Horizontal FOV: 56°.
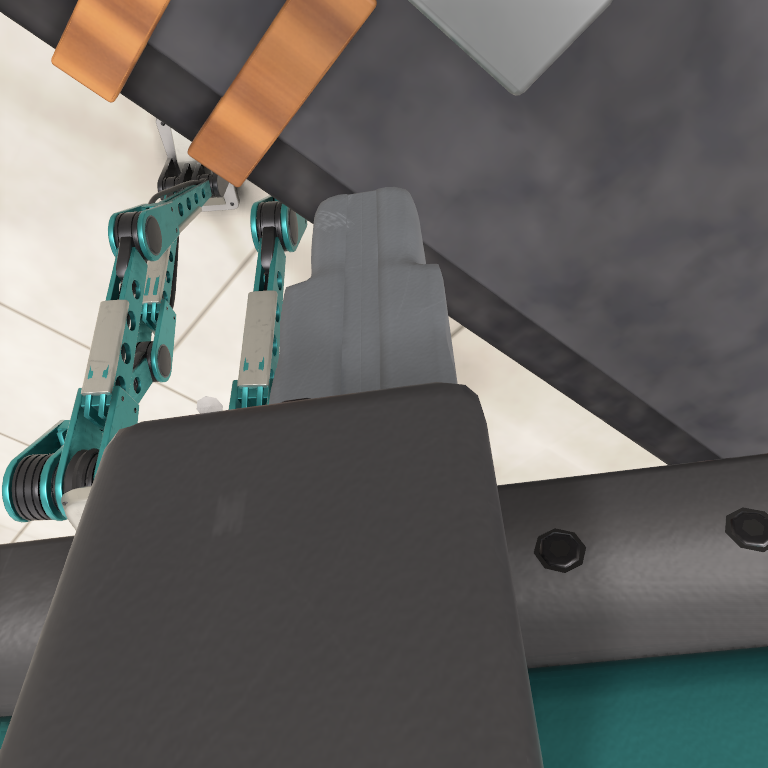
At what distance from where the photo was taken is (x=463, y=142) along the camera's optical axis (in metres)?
0.453

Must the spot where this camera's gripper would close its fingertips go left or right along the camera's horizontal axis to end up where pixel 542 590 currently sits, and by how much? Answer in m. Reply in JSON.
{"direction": "right", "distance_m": 0.017}

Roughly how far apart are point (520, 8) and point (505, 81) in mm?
25

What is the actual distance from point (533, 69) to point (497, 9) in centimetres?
2.5

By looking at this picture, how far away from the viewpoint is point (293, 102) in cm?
43.4

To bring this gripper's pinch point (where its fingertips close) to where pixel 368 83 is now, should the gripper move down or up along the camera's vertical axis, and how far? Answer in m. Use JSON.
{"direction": "up", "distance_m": 0.150}

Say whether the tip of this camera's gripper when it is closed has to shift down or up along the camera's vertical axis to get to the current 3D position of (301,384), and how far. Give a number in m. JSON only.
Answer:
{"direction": "down", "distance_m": 0.030}

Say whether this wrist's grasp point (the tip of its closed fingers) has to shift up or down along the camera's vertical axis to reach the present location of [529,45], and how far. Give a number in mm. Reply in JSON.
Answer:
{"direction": "up", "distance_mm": 91}

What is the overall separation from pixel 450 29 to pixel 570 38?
0.139 ft

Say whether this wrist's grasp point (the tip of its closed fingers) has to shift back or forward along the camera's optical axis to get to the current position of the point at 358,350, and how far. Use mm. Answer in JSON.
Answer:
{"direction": "back", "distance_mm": 45}

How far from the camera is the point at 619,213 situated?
485 millimetres

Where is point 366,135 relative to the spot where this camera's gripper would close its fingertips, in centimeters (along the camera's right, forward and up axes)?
(-0.9, 29.6, 12.7)

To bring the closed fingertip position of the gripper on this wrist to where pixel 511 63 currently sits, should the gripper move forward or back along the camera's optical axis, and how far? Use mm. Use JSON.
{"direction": "forward", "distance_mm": 103}

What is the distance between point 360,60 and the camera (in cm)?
41.9

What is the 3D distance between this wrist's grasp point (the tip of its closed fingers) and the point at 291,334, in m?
0.047

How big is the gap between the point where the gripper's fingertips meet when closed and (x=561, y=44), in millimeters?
149

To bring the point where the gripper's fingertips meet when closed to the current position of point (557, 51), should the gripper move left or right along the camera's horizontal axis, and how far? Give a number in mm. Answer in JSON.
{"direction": "right", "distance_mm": 64}

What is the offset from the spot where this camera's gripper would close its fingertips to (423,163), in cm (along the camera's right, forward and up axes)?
(2.8, 30.9, 11.3)

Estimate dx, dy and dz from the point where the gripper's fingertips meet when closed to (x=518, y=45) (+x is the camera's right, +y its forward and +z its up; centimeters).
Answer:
(5.0, 9.9, 9.1)

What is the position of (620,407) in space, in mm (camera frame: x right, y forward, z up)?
(209, 634, -21)
